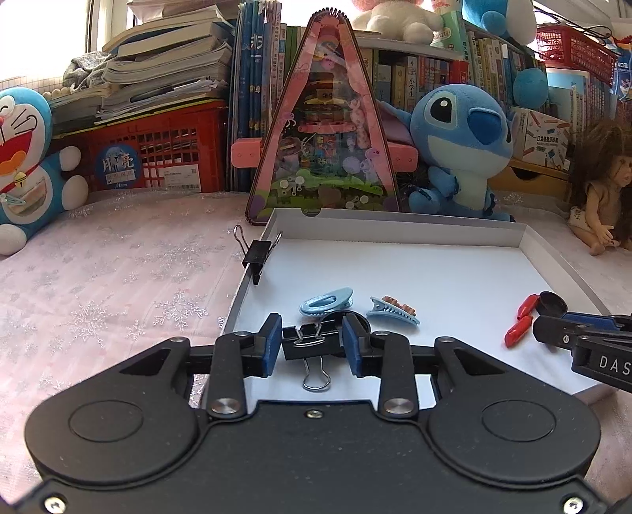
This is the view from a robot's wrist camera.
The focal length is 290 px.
Query: In this picture, how far from the camera is the spot at x=316, y=90?
Result: about 28.0 centimetres
Query: Where along the depth axis is the spot at x=106, y=37, counting from the camera?
Result: about 43.7 centimetres
Query: Check: the spot at x=436, y=281 nearer than 40 centimetres to camera?
Result: yes
Query: Could you check if the spot at x=237, y=249 is closer to the camera than 50 centimetres?
Result: yes
Query: At what distance from the camera does the spot at x=346, y=82 appear?
Result: about 27.1 centimetres
Query: Guess how far the spot at x=515, y=314 is from the lens.
Result: about 20.4 centimetres
